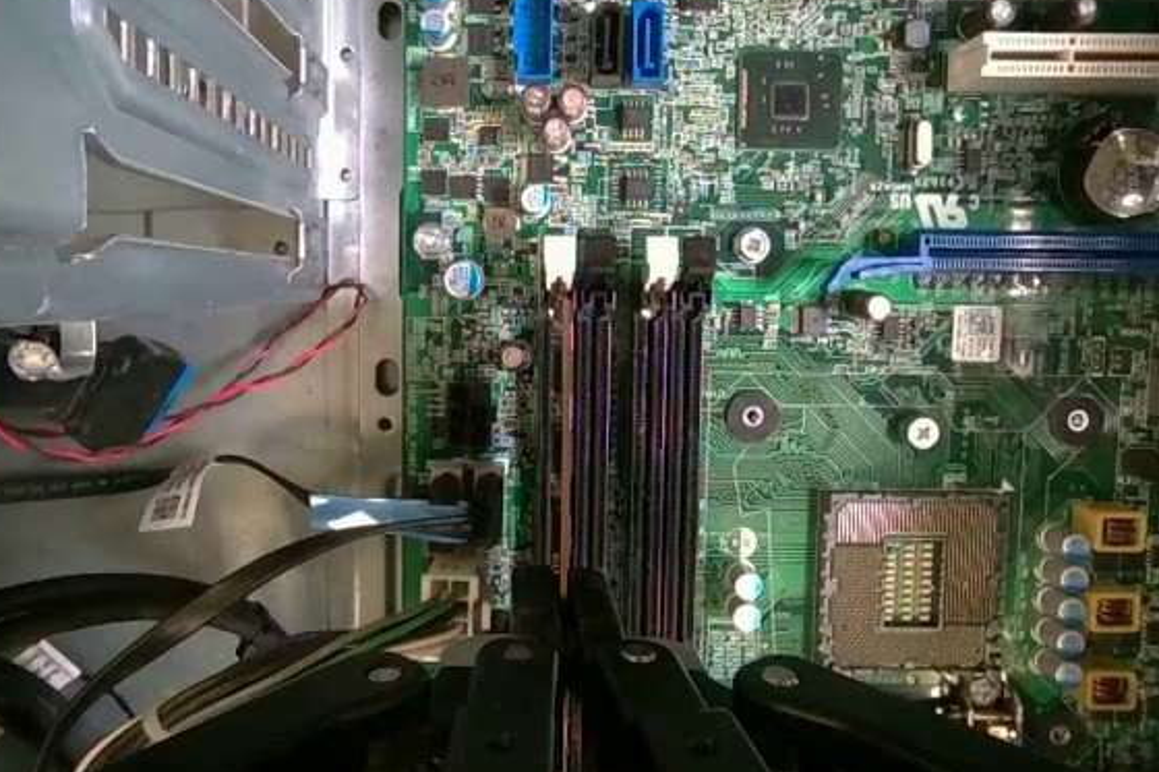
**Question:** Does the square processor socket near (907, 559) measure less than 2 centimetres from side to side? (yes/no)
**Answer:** no

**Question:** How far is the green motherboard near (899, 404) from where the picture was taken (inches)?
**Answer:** about 7.4 inches

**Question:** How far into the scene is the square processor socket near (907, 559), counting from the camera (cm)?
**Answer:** about 18.9 centimetres

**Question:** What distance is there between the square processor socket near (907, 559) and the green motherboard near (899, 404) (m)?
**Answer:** about 0.036 metres

